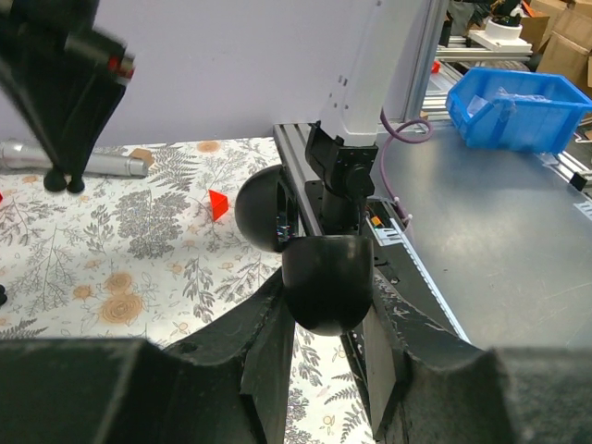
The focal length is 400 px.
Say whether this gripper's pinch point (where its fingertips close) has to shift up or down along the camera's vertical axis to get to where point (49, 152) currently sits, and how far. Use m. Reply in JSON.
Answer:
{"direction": "up", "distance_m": 0.069}

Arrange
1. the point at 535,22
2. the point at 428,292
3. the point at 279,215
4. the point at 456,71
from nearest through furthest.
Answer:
the point at 279,215
the point at 428,292
the point at 456,71
the point at 535,22

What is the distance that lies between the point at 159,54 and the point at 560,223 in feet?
2.351

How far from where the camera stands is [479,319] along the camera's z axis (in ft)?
1.507

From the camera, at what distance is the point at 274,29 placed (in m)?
0.697

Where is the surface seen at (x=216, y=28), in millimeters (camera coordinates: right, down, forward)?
(-130, -323, 678)

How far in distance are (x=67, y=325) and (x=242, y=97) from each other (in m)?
0.489

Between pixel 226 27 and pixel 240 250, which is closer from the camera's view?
pixel 240 250

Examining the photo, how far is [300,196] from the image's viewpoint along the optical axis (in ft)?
2.081

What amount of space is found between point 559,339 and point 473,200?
271 millimetres

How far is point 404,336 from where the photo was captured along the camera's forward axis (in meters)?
0.080

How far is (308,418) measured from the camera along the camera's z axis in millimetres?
375

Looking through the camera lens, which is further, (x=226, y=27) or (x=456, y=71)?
(x=456, y=71)

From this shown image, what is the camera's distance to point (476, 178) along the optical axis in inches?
27.26

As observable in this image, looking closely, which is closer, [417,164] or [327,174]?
[327,174]

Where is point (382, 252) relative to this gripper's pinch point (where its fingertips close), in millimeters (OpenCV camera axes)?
(107, 22, 390)

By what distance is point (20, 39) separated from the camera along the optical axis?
0.239 meters

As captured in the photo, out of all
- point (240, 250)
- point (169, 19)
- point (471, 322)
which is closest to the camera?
point (471, 322)

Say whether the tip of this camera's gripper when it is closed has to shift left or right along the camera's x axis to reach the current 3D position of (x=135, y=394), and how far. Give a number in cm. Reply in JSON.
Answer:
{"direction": "left", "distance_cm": 2.7}

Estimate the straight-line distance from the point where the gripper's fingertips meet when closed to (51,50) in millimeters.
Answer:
225

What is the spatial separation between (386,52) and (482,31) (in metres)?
1.068

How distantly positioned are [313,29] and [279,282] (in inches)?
27.20

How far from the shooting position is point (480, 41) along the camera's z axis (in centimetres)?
123.5

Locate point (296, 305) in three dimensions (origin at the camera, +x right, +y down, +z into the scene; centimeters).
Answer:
(0.0, 2.1, 10.0)

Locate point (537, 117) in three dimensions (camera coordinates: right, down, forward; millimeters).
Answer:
(461, -200, 714)

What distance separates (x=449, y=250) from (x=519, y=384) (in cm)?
55.8

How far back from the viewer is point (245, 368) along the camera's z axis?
0.067 meters
